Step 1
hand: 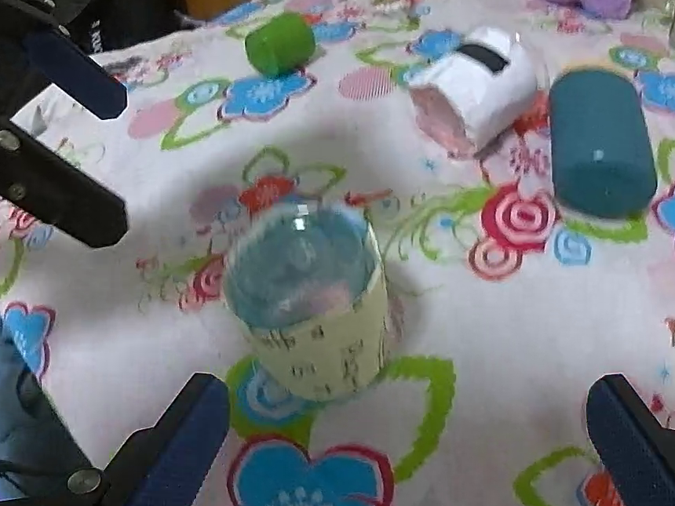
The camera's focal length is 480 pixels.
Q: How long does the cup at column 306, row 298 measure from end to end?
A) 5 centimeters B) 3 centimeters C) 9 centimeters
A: C
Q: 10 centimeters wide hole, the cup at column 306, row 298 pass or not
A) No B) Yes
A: B
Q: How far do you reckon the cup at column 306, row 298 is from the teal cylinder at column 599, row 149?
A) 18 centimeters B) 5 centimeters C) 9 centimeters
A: A
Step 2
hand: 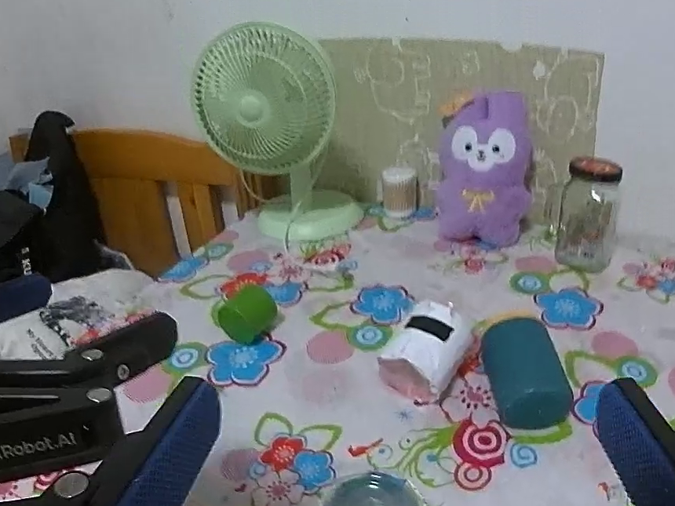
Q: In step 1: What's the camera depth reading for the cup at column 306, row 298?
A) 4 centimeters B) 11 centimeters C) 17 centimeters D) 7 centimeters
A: C
